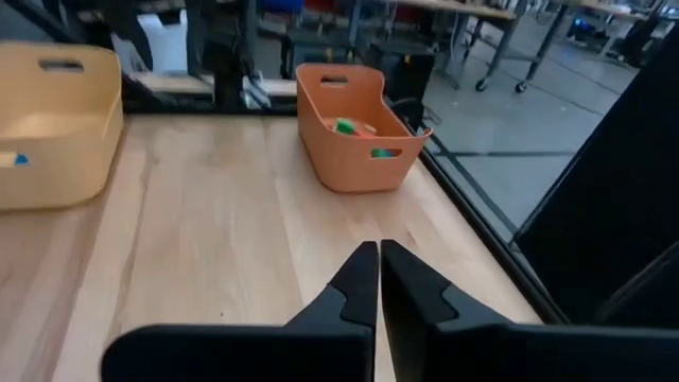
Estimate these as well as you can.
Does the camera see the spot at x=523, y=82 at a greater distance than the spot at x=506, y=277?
Yes.
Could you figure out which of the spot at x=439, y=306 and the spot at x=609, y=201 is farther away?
spot at x=609, y=201
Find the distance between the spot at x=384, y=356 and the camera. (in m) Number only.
0.37
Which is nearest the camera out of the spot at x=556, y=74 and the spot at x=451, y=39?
spot at x=451, y=39
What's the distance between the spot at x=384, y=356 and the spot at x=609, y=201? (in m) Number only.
1.37
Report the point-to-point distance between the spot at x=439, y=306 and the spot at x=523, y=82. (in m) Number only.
4.49
